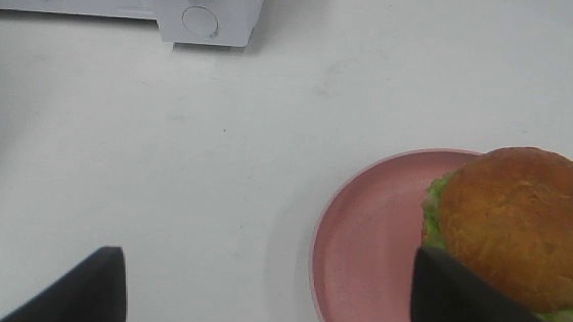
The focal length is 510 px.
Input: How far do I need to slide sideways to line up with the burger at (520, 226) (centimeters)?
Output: right: 13.1
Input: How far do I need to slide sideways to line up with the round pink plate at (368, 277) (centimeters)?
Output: right: 7.4
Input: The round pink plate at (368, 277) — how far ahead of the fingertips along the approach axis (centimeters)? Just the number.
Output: 20.7
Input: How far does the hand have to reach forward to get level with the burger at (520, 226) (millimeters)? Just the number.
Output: 129
